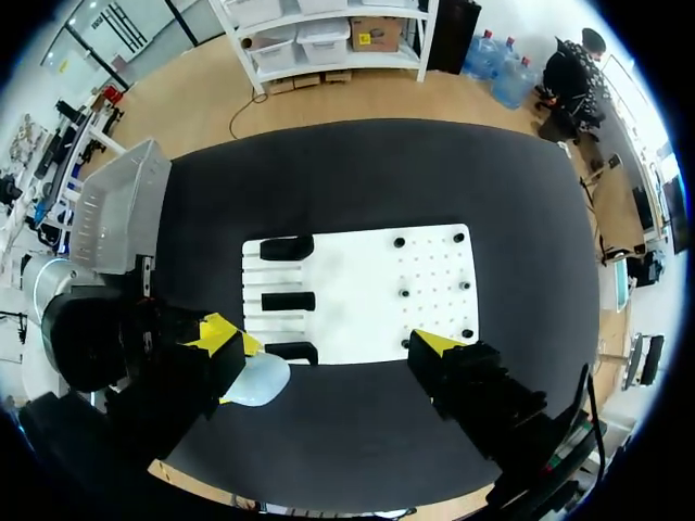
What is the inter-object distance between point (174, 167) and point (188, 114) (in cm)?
172.5

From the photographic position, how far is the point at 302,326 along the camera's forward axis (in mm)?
261

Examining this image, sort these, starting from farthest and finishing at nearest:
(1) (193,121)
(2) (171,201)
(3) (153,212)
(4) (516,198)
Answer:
(1) (193,121) > (2) (171,201) > (3) (153,212) > (4) (516,198)

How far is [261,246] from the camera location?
259 mm

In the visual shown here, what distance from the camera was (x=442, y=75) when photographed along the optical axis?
1183 mm

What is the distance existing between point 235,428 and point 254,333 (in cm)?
17.2

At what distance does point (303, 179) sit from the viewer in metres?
0.304

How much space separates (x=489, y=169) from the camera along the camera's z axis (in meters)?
0.278

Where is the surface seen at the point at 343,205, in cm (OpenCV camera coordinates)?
(1.2, -6.2, 29.1)

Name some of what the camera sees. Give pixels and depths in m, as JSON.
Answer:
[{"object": "black stands", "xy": [288, 302], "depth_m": 0.245}]

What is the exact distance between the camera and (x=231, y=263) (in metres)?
0.294

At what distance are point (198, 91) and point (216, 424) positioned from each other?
2381 millimetres

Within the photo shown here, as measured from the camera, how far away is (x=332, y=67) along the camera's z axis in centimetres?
111.7

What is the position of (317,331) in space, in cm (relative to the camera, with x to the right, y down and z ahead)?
(-1.9, 9.1, 25.8)

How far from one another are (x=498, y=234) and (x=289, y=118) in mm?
1362

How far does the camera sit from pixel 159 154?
299mm

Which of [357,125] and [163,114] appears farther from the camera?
[163,114]

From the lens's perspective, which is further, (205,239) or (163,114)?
(163,114)
